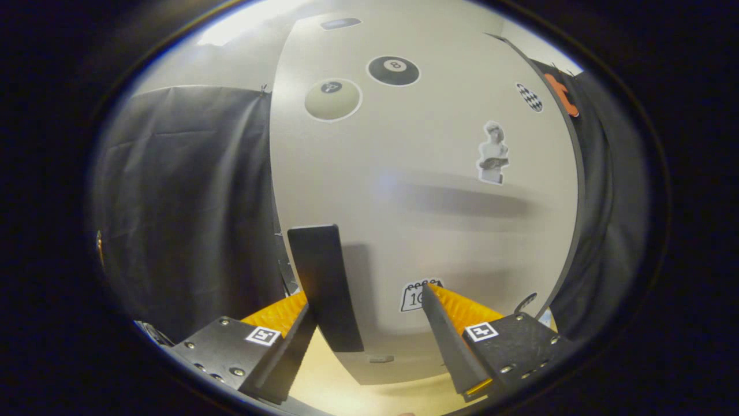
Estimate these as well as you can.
I need to know which of point 224,221 and point 484,335 is farther from the camera.
Answer:
point 224,221
Estimate the true distance between point 224,221 and point 220,231.
Answer:
51 millimetres
Please report the distance between the lens and point 280,253.
Answer:
842 millimetres
